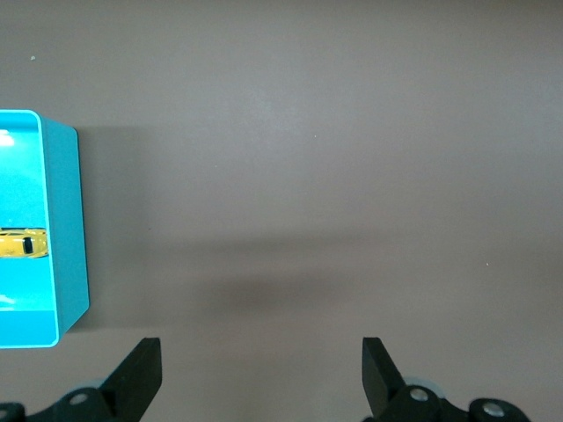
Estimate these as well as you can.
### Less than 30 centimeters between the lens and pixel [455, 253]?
Nope

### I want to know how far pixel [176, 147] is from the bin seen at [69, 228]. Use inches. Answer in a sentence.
The distance separating pixel [176, 147] and the bin seen at [69, 228] is roughly 7.8 inches.

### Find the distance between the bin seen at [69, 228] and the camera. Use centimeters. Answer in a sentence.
Looking through the camera, the bin seen at [69, 228] is about 50.2 centimeters away.

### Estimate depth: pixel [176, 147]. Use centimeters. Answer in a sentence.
Pixel [176, 147] lies at roughly 53.9 centimeters from the camera.

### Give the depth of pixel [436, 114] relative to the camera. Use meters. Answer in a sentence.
From the viewpoint of this photo, pixel [436, 114] is 0.553 meters away.

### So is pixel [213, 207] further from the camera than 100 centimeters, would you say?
Nope

